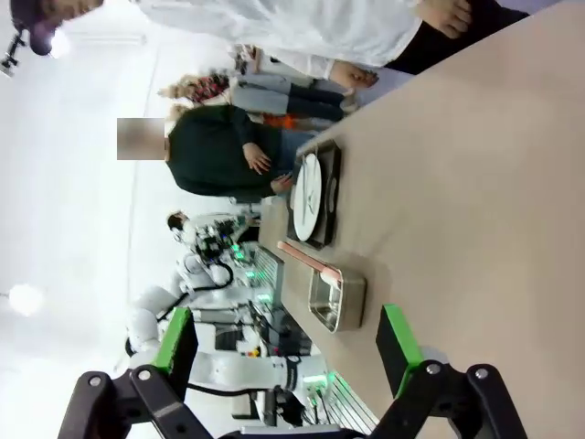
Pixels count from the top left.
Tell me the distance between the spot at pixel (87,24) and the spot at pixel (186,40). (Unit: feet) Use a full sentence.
The spot at pixel (87,24) and the spot at pixel (186,40) are 4.7 ft apart.
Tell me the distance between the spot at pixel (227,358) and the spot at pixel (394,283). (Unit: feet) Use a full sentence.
The spot at pixel (227,358) and the spot at pixel (394,283) are 2.3 ft apart.
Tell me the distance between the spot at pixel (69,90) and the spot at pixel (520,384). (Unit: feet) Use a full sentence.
The spot at pixel (69,90) and the spot at pixel (520,384) are 16.0 ft apart.
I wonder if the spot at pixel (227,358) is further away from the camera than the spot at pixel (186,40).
no
